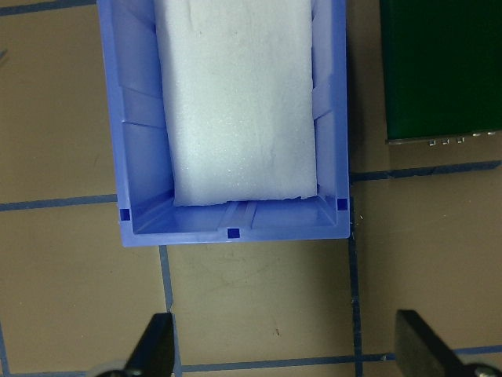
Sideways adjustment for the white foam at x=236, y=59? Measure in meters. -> 0.033 m to the left
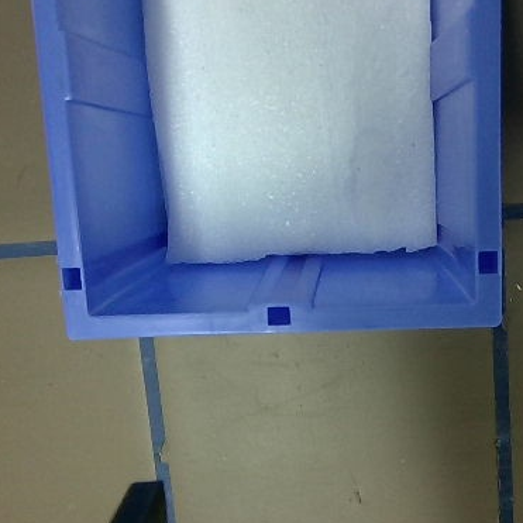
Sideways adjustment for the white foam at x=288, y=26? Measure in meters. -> 0.027 m to the left
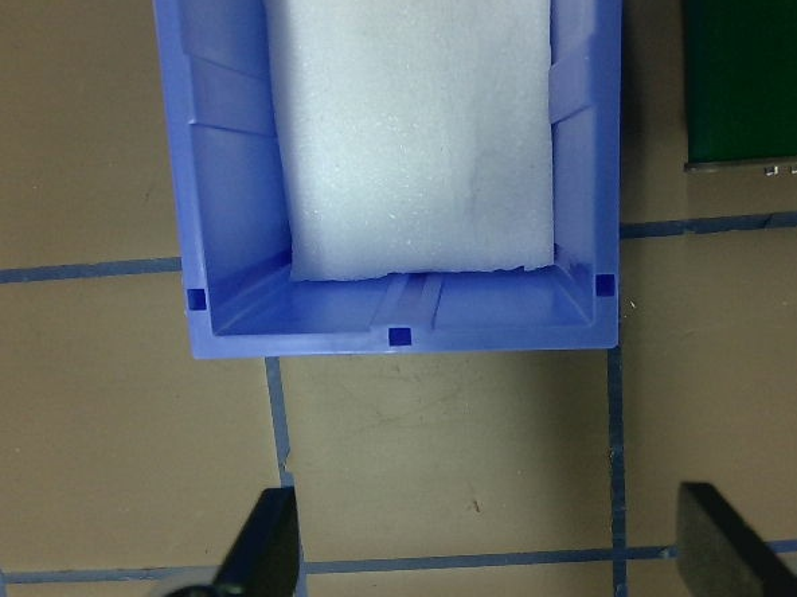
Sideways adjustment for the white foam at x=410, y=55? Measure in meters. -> 0.028 m to the left
